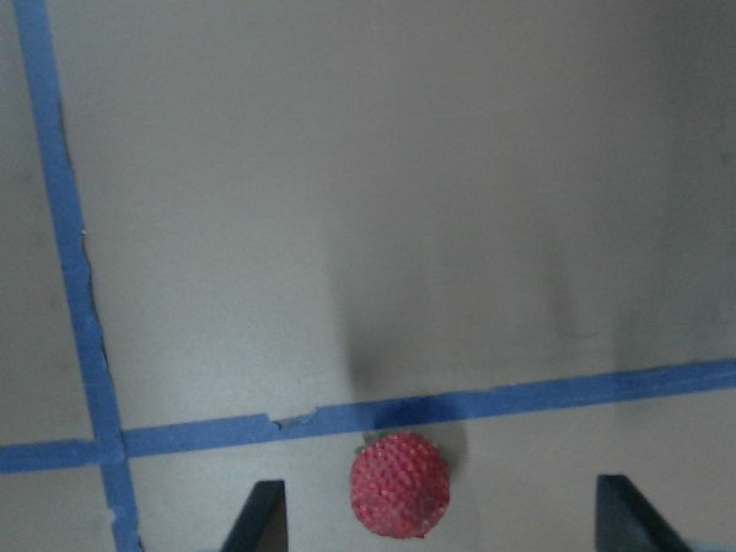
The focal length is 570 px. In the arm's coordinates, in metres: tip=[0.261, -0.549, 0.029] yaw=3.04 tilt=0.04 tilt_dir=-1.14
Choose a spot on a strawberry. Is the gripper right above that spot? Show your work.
Strawberry: at (399, 488)
Where the gripper would land: (437, 486)
Error right in the image ≈ -0.010 m
Error up in the image ≈ 0.001 m
Image right, in the arm's axes = (cos(yaw), sin(yaw)) = (cos(3.04), sin(3.04)) = (-0.995, 0.101)
Image up, in the arm's axes = (-sin(yaw), cos(yaw)) = (-0.101, -0.995)
Move = error right * image right + error up * image up = -0.010 * (-0.995, 0.101) + 0.001 * (-0.101, -0.995) = (0.010, -0.002) m
Goal = tip + move = (0.261, -0.549) + (0.010, -0.002) = (0.271, -0.551) m
Length of the move = sqrt(0.010^2 + (-0.002)^2) = 0.010 m
Lined up (within 0.02 m)? 0.010 < 0.02, so yes
